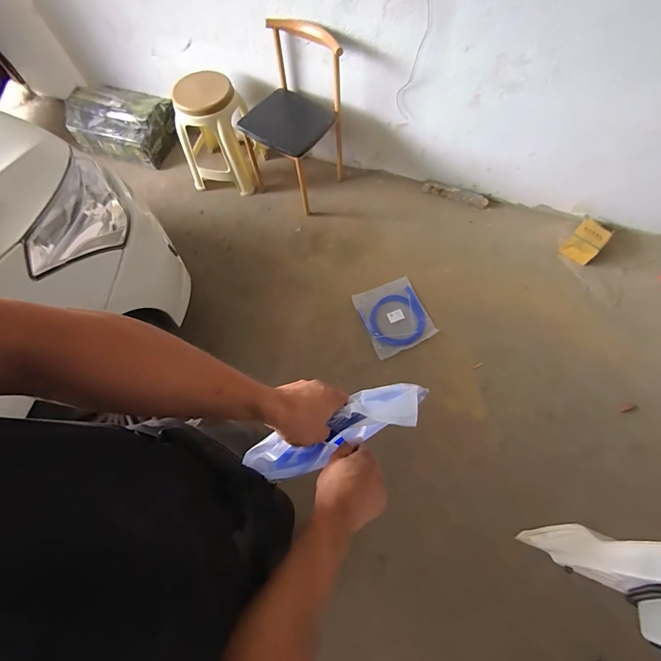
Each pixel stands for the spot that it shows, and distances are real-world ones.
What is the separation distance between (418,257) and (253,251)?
2.703ft

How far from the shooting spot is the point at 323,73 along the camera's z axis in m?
1.480

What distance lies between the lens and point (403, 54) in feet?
4.390

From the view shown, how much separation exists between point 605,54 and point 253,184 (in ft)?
5.033

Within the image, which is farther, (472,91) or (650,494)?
(472,91)

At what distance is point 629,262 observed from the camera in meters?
1.504

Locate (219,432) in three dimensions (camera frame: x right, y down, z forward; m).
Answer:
(-0.195, 0.180, 0.594)

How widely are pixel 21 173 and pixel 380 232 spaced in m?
1.351

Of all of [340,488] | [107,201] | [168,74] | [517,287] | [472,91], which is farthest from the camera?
[168,74]

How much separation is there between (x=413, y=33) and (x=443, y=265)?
35.47 inches

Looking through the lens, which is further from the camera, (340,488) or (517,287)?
(517,287)

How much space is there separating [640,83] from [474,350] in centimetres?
106.1

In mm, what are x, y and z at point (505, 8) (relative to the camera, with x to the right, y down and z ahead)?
(576, -1061, 1109)

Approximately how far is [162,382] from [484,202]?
1.834m

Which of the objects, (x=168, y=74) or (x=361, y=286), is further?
(x=168, y=74)

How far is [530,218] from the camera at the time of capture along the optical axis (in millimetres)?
1688

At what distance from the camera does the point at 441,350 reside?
4.823ft

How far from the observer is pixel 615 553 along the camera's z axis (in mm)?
614

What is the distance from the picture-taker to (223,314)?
1.764 metres

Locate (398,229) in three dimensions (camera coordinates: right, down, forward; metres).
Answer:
(0.341, -0.509, 1.696)

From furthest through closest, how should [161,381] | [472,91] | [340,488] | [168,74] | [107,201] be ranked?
1. [168,74]
2. [472,91]
3. [107,201]
4. [340,488]
5. [161,381]

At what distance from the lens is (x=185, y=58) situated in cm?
166.5

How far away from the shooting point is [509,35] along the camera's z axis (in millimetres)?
1161
